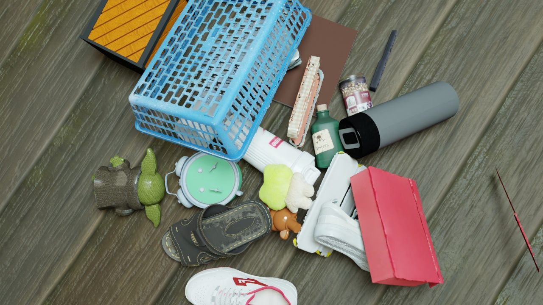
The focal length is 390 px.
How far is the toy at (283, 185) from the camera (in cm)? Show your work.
Edges: (259, 191), (314, 191)
Physical size across the line of sight ≈ 10.5 cm
Size in pixels = 314 - 259 = 55 px
Depth = focal length * physical size / size in pixels = 390 * 10.5 / 55 = 74.5 cm
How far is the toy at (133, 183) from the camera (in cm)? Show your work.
Edges: (153, 152), (153, 226)
Physical size across the line of sight ≈ 15.8 cm
Size in pixels = 226 - 152 = 74 px
Depth = focal length * physical size / size in pixels = 390 * 15.8 / 74 = 83.3 cm
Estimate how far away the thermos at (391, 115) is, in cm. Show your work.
Edges: (341, 142), (458, 96)
Physical size across the line of sight ≈ 25.0 cm
Size in pixels = sqrt((458 - 341)^2 + (142 - 96)^2) = 126 px
Depth = focal length * physical size / size in pixels = 390 * 25.0 / 126 = 77.4 cm
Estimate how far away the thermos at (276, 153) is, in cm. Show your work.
Edges: (250, 143), (316, 179)
Physical size across the line of sight ≈ 15.8 cm
Size in pixels = sqrt((316 - 250)^2 + (179 - 143)^2) = 75 px
Depth = focal length * physical size / size in pixels = 390 * 15.8 / 75 = 82.2 cm
